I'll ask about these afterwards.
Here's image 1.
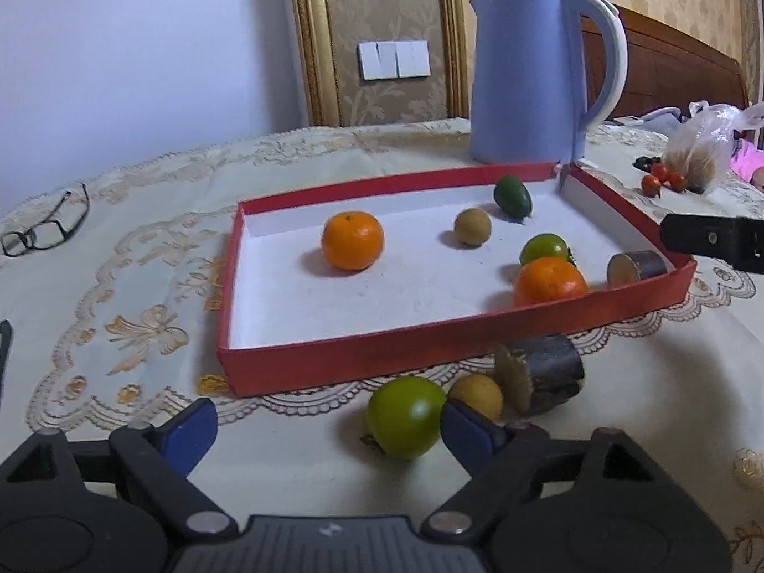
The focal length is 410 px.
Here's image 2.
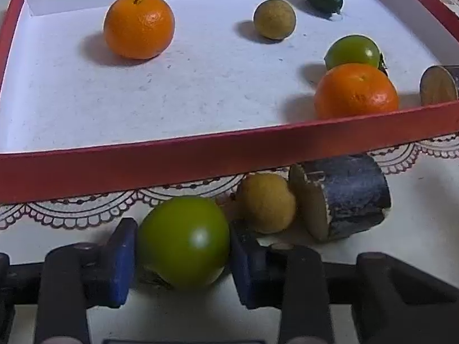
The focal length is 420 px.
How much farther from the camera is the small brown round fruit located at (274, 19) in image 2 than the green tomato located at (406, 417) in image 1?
11.2 cm
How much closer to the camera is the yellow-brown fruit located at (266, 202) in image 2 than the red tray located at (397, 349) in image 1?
3.5 cm
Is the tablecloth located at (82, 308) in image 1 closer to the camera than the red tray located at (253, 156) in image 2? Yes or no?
no
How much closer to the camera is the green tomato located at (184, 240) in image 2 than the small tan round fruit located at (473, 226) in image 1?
15.2 cm
